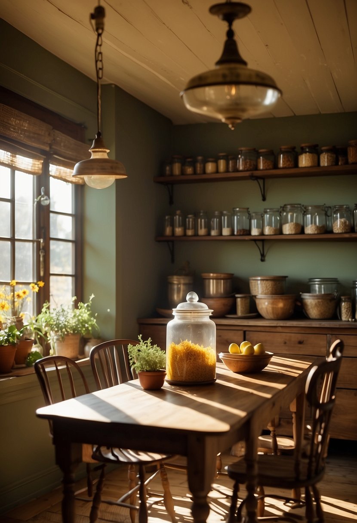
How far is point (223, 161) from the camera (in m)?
4.645
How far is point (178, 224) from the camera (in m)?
4.746
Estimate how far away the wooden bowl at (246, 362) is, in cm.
284.6
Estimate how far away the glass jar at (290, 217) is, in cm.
443.8
